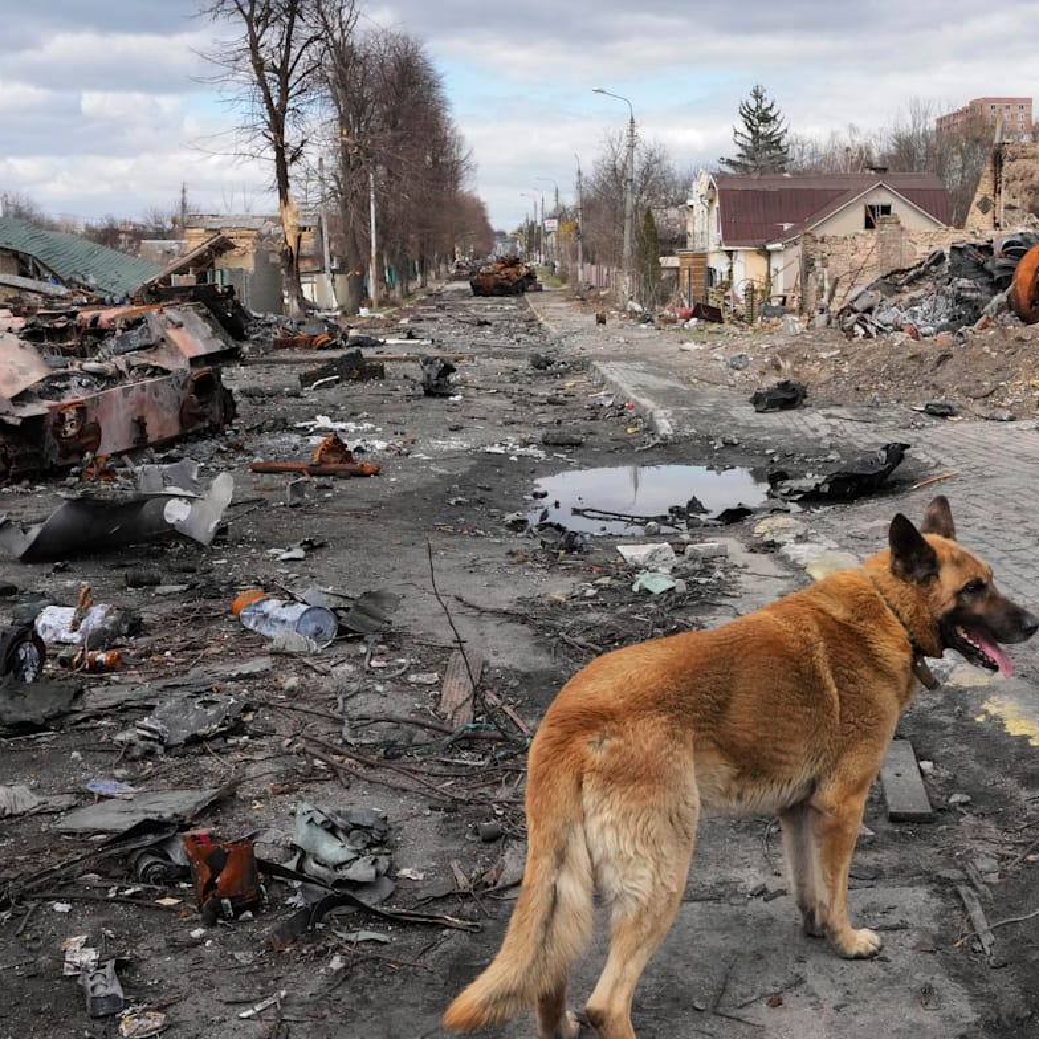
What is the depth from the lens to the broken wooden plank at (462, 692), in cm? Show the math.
Opposite edges: (465, 648), (453, 727)
True span across the view ~ 38.8 cm
Apparent span = sqrt((465 - 453)**2 + (727 - 648)**2) = 80 px
Focal length ~ 1210 px
Distance from the camera = focal length * true span / apparent span = 1210 * 38.8 / 80 = 586.9 cm
